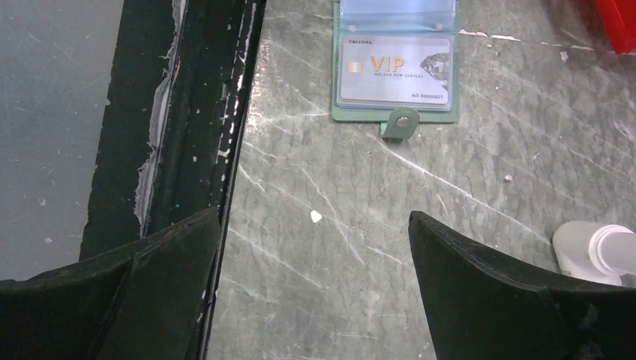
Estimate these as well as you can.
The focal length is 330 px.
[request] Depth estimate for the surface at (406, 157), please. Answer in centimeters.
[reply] Approximately 27.0 centimeters
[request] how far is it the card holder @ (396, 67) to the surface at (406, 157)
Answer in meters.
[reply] Approximately 0.073 meters
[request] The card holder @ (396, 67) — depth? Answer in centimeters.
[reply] Approximately 26.3 centimeters
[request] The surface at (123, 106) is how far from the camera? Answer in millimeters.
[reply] Approximately 280 millimeters
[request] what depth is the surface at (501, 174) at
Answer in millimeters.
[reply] Approximately 265 millimeters
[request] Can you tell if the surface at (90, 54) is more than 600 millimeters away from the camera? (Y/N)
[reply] N
